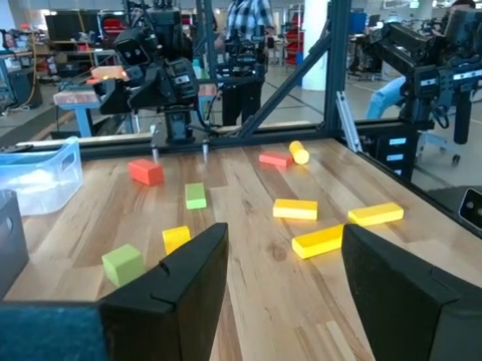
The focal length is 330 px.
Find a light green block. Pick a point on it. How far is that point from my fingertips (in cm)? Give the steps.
Where the fingertips would meet: at (291, 240), depth ~ 11.0 cm
Light green block: at (124, 265), depth ~ 33.3 cm
Ahead = object depth - fingertip depth = 33.3 - 11.0 = 22.3 cm
Right of the fingertips ~ -15.1 cm
Down from the fingertips ~ 6.5 cm
Total distance = sqrt(ahead**2 + right**2 + down**2) = sqrt(22.3**2 + (-15.1)**2 + 6.5**2) = 27.7 cm
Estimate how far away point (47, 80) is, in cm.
378.7
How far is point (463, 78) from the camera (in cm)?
73.2
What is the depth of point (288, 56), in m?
4.305
